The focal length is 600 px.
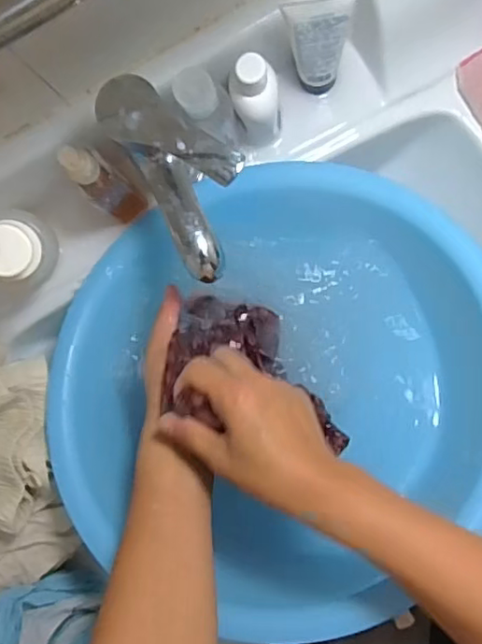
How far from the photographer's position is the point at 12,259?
0.40 meters

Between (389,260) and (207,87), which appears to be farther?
(389,260)

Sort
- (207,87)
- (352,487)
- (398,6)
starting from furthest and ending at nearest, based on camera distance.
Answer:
(398,6) > (207,87) > (352,487)

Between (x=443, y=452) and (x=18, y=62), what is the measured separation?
45.5 centimetres

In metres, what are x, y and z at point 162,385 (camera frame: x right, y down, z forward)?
(-0.062, 0.050, 0.466)

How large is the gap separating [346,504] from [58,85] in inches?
14.58

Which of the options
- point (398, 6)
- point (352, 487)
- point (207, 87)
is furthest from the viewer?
point (398, 6)

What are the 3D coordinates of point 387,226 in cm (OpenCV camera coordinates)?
(12.9, -8.4, 53.2)

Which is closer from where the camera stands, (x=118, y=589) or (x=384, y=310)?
(x=118, y=589)

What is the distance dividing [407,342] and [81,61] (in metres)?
0.35

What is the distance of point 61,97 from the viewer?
47.5 cm

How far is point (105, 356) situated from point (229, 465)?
19.8 cm

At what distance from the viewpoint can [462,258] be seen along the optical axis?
0.46 meters

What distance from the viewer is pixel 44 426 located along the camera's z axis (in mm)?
512

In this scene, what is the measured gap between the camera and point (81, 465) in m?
0.50

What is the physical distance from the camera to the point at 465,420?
1.681 ft

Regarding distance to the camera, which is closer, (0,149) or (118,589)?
(118,589)

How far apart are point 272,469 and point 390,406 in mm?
213

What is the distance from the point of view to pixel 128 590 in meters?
0.38

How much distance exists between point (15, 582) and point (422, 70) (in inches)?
22.48

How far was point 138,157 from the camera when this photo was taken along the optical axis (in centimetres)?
44.4

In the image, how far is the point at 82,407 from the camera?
51.8 centimetres

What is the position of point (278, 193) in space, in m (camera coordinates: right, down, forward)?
(0.034, -0.114, 0.541)
